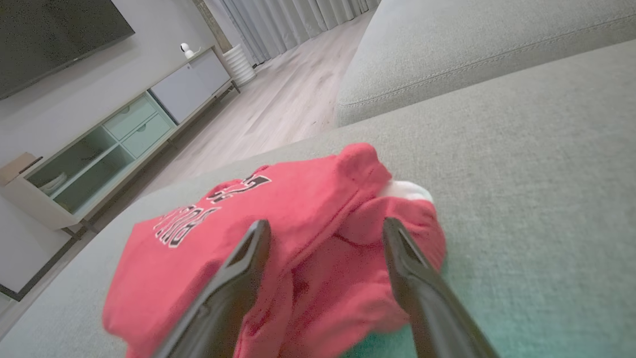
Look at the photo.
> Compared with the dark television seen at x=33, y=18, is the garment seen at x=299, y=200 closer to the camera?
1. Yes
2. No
1
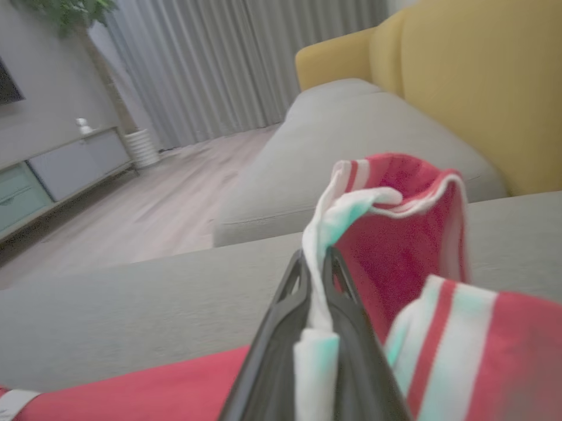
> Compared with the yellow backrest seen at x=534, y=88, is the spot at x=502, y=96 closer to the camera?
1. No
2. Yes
1
